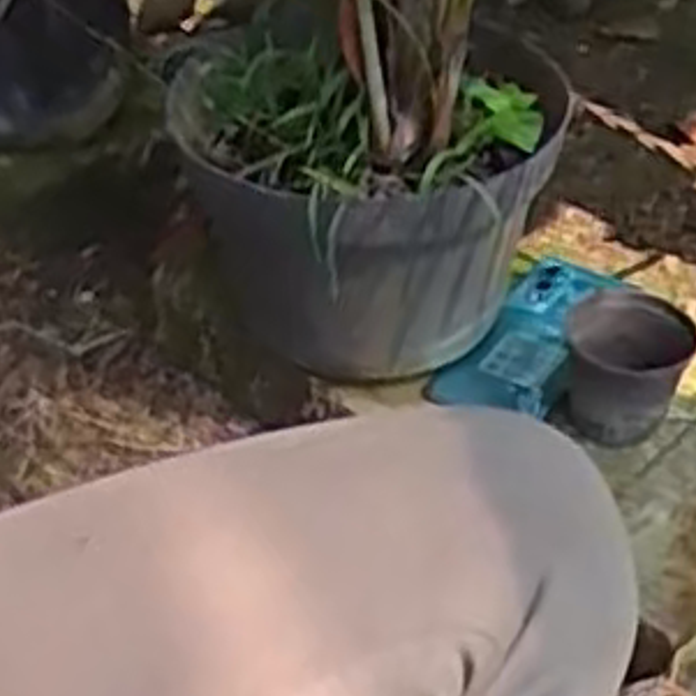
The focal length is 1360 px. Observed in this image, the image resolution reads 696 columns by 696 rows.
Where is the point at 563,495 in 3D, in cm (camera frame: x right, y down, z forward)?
(7.6, 5.2, 47.7)

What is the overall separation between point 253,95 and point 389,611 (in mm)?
428

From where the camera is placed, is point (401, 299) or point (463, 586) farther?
point (401, 299)

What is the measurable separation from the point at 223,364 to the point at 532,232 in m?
0.335

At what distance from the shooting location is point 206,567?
45.4cm

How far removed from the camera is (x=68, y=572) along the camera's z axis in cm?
47.1

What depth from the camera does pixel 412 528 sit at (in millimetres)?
450

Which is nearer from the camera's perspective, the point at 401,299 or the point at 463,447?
the point at 463,447

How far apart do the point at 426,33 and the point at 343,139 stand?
0.077m

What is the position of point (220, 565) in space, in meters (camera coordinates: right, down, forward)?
(-0.042, 0.073, 0.453)

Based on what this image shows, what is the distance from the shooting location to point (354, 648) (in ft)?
1.396

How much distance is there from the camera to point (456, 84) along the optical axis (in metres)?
0.750

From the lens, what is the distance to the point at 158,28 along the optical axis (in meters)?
1.364

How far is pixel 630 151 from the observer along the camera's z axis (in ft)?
3.803

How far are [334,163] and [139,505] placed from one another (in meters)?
0.326

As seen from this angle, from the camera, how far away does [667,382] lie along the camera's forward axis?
74.1 centimetres

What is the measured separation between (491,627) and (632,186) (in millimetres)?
742

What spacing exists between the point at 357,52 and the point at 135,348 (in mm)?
321

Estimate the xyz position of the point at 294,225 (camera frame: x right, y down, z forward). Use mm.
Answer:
(-27, -63, 709)

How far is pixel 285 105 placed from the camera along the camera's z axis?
773 millimetres

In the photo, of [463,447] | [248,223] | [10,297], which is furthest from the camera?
[10,297]

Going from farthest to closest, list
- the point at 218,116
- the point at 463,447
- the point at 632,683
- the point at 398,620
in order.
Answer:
the point at 218,116, the point at 632,683, the point at 463,447, the point at 398,620

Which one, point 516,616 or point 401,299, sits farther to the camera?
point 401,299
